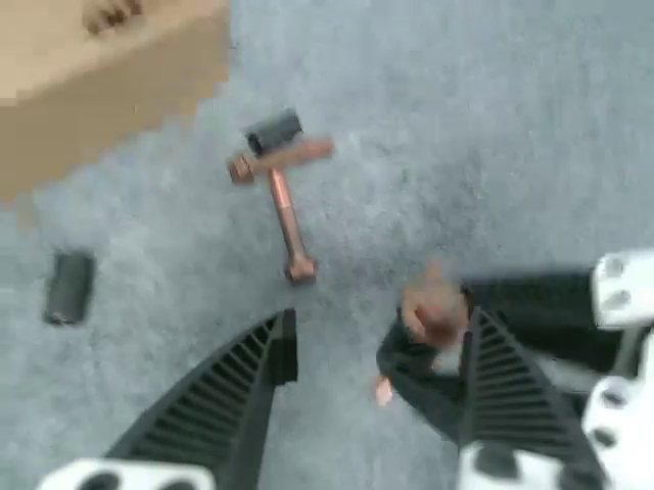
Operator: Determine whether pixel (468,159) is located at a distance greater than 20 cm from the camera. Answer yes or no.
Robot: Yes
Operator: In this photo, does pixel (444,242) lie less than 20 cm from the point the shot was taken from? Answer yes or no.
Robot: No
Operator: Does pixel (493,67) lie farther from the camera than pixel (570,429)? Answer yes or no.
Robot: Yes
Operator: Is pixel (634,169) nearer to the camera than pixel (361,437), or the other way round?
Robot: Pixel (361,437)
Operator: Compute the depth of pixel (266,246) in camera coordinates. Use cm.
Robot: Roughly 28.2 cm
Operator: What is the true 3D distance from pixel (493,67) to pixel (468,159) (cm)?
Robot: Roughly 11.2 cm
